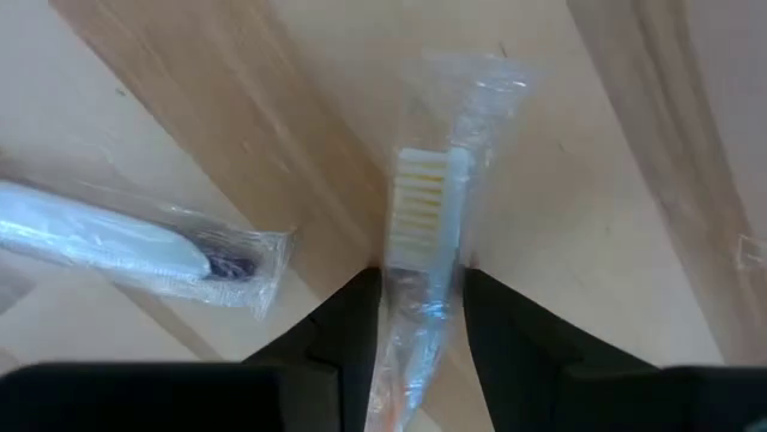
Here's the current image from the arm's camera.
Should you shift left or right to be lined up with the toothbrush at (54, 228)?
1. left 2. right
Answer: 1
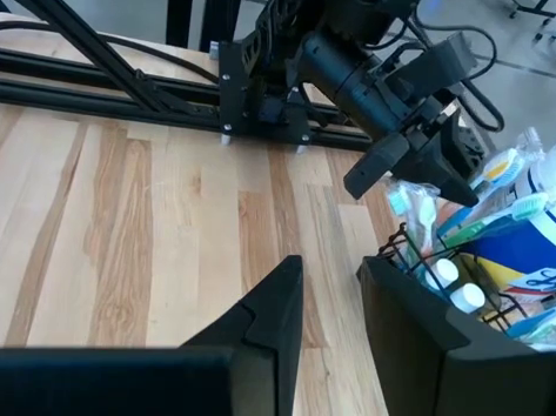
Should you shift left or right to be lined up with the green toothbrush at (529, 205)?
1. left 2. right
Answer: 2
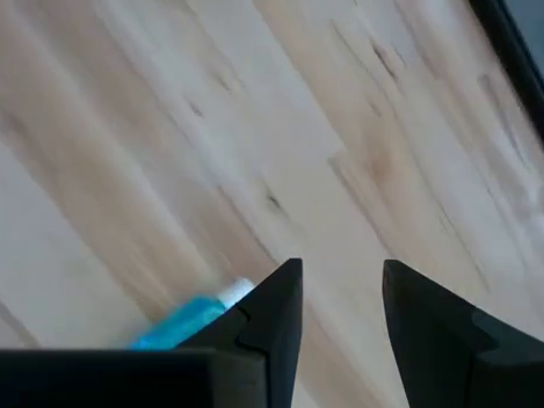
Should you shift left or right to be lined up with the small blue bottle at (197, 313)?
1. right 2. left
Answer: 2
